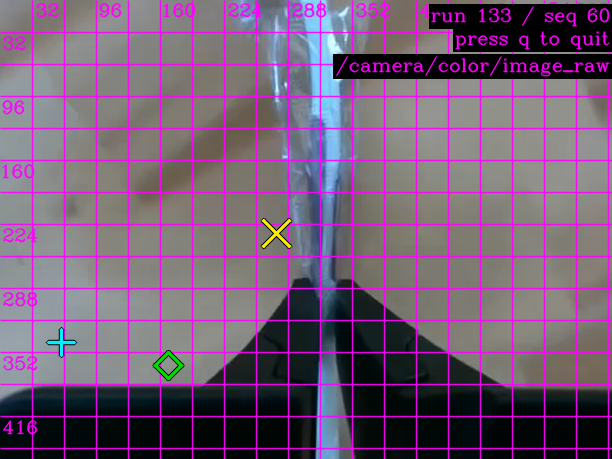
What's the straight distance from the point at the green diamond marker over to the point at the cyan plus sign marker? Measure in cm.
~2.9 cm.
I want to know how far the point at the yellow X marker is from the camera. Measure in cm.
~10.5 cm.
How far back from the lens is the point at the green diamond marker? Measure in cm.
~11.2 cm.
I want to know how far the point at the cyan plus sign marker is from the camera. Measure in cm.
~10.7 cm.
